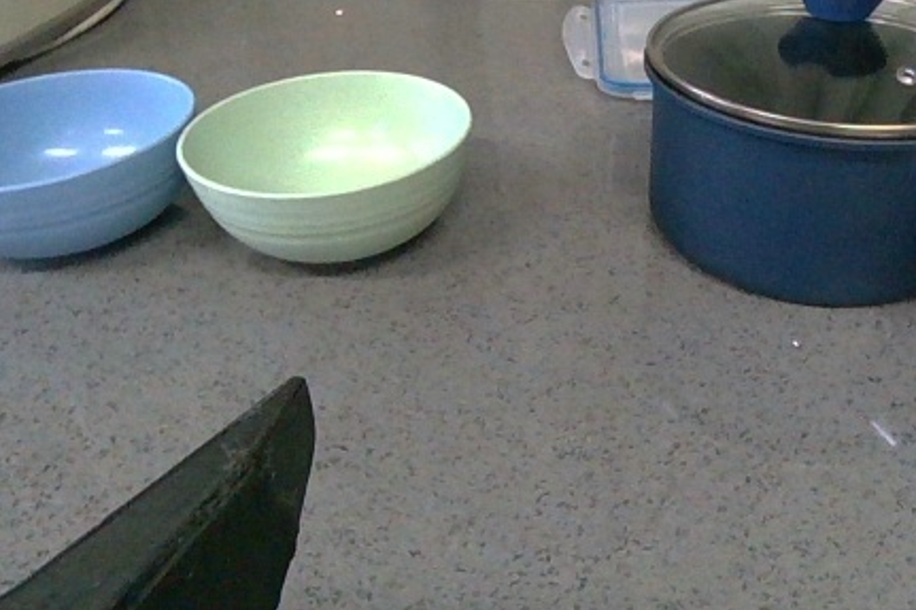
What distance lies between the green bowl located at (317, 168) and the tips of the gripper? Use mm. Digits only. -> 377
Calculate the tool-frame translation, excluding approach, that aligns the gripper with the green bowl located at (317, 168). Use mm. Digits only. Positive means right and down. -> -146, 134
